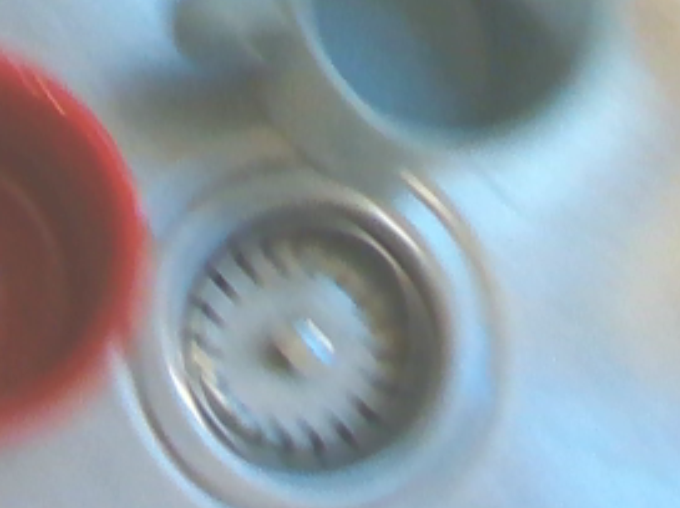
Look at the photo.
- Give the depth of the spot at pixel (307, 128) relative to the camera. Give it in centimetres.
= 43.0
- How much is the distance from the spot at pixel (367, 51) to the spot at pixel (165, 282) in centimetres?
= 9.2
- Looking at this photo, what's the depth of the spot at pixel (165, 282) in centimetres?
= 43.2
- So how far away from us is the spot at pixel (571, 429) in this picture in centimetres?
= 45.3
